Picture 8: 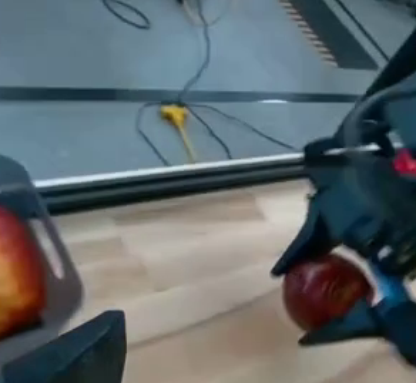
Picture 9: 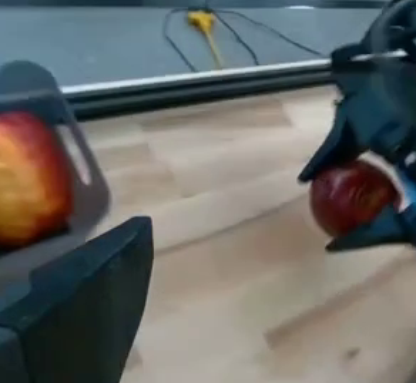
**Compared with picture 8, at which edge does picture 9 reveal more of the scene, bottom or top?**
Bottom.

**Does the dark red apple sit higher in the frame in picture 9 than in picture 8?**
Yes.

